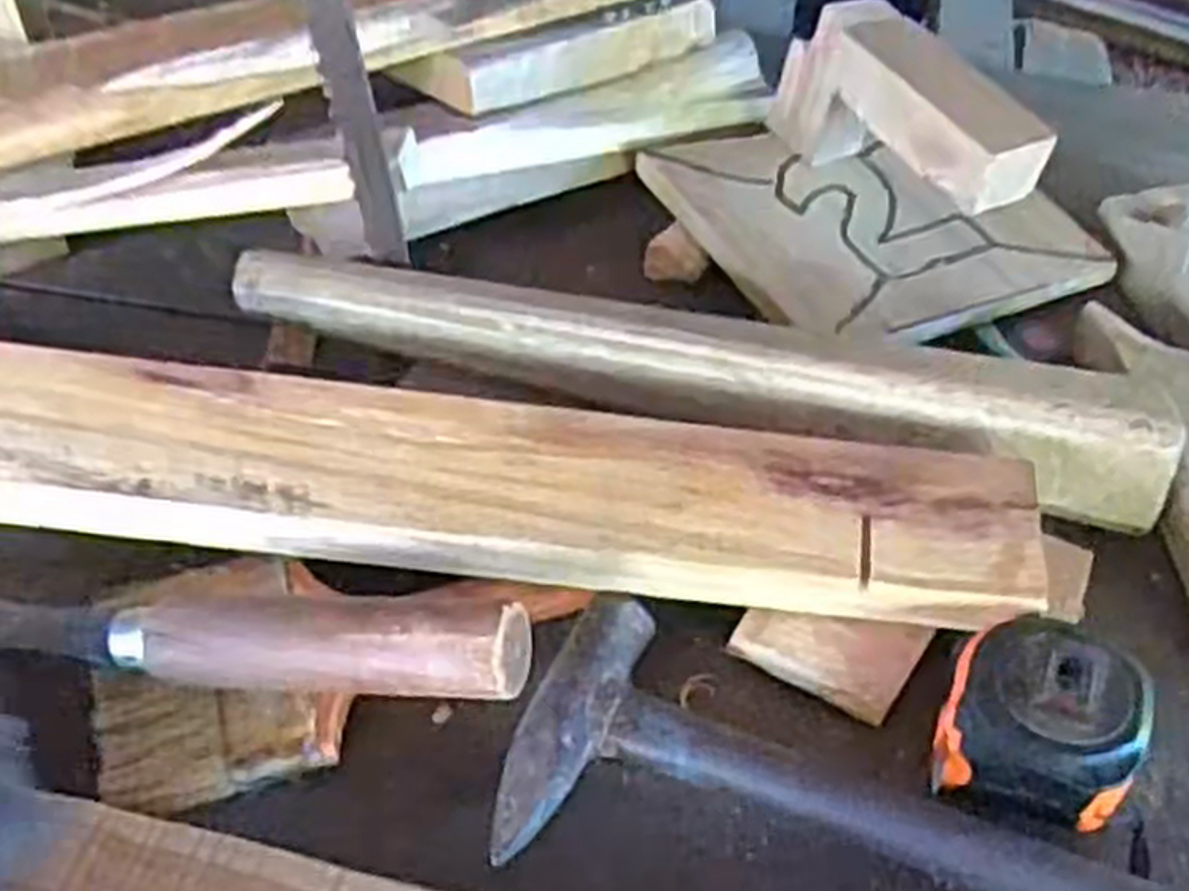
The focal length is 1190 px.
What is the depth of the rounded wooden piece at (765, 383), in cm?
45.8
